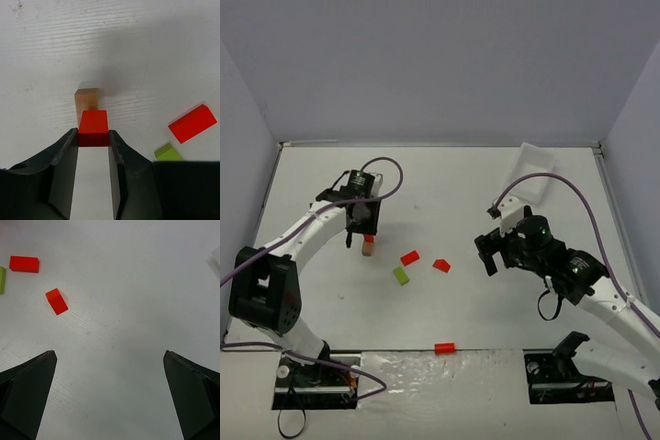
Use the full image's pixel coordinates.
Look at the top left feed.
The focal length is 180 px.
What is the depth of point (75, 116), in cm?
23.0
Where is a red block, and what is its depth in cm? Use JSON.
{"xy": [93, 124], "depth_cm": 15.3}
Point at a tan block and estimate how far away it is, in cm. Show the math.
Pixel: (87, 98)
Endpoints: (75, 107), (98, 107)
Size in the image = 98 - 75 = 23 px
Physical size: about 2.5 cm
Distance = focal length * physical size / size in the image = 180 * 2.5 / 23 = 19.6 cm
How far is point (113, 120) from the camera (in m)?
0.23
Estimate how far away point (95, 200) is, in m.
0.28
